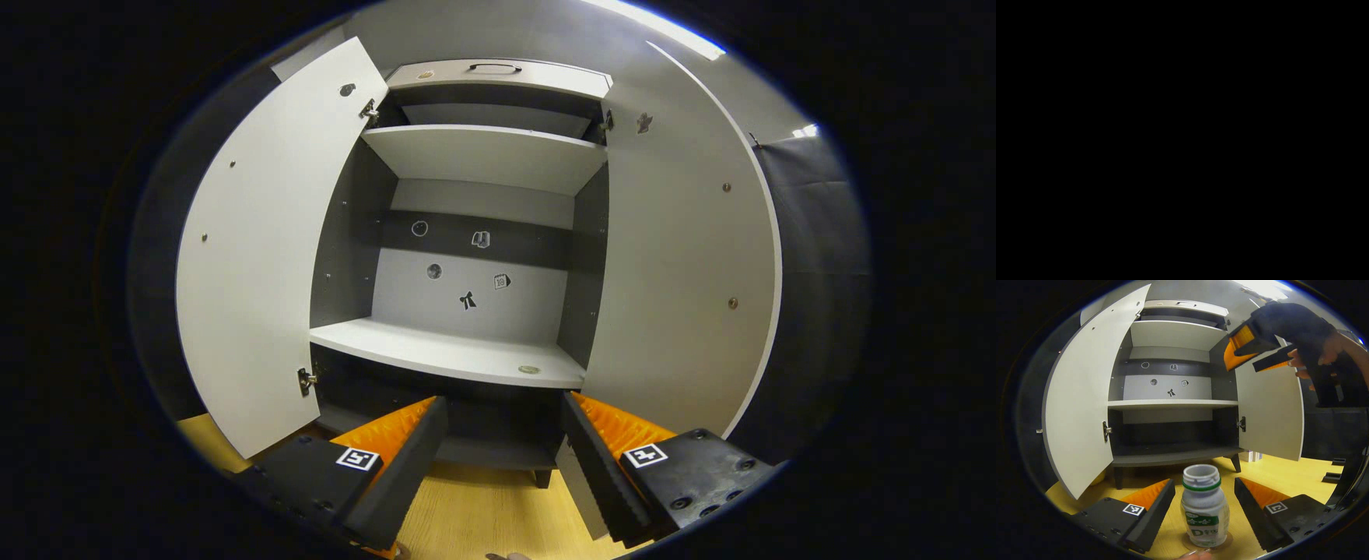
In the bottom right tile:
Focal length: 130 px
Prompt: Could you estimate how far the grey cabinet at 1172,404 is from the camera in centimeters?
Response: 40.3

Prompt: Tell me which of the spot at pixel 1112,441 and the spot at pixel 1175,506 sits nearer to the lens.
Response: spot at pixel 1175,506

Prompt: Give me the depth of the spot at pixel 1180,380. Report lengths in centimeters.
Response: 67.8

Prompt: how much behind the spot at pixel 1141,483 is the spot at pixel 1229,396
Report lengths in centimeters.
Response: 8.4

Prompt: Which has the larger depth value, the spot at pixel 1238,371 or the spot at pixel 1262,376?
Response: spot at pixel 1238,371

